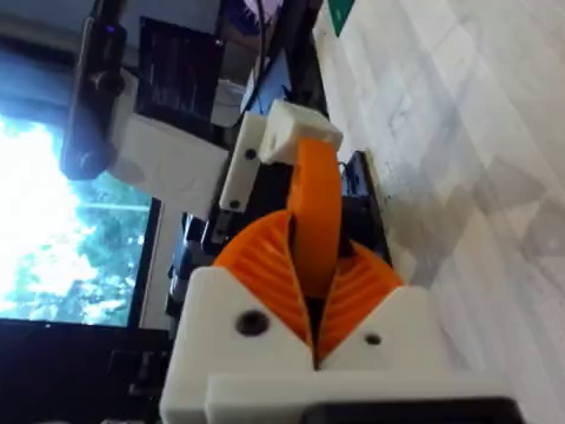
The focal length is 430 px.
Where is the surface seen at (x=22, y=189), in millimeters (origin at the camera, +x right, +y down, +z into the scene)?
(-1580, -142, 2724)

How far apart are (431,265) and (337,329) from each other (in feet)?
0.838

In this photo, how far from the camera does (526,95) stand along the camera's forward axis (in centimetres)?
29.7

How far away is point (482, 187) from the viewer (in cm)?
32.8

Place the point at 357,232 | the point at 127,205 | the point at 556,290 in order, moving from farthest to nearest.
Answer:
the point at 127,205 → the point at 357,232 → the point at 556,290

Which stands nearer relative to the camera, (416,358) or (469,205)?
(416,358)

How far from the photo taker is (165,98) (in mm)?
1913

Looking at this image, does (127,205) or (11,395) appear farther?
(127,205)

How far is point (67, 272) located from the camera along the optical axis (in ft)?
8.925

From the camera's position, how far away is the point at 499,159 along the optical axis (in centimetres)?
31.4

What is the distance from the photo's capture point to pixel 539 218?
27.0 cm

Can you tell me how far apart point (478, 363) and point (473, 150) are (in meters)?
0.165

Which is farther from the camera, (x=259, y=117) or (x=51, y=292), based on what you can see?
(x=51, y=292)

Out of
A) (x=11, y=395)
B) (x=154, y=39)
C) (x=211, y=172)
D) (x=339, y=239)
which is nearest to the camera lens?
(x=339, y=239)

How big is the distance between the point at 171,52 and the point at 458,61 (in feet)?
5.449

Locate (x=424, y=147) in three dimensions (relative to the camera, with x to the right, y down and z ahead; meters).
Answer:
(0.139, -0.063, 0.415)

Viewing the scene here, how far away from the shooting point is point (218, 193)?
32.2 centimetres

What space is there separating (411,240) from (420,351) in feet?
0.968

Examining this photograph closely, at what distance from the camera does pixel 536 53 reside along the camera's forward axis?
0.967 ft

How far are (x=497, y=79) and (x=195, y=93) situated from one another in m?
1.753

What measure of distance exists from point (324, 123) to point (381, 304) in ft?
0.437

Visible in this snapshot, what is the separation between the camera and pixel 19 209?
2.693 metres

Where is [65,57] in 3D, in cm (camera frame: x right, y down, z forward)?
(-124.1, -89.0, 253.2)
